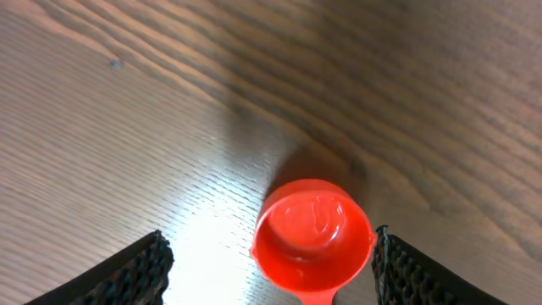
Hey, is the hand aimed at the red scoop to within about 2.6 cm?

nope

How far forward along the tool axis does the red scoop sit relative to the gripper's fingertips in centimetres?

6.4

